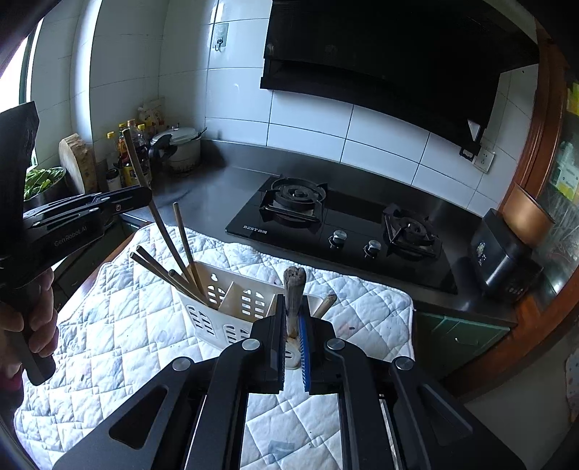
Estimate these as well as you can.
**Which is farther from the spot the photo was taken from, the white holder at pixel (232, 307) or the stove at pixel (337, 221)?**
stove

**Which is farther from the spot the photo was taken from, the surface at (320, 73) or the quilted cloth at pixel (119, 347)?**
surface at (320, 73)

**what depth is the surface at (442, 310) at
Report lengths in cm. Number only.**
50.9

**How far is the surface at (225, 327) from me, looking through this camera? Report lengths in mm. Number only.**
272

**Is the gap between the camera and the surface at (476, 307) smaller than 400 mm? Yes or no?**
No.

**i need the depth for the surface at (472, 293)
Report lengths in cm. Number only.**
54.9

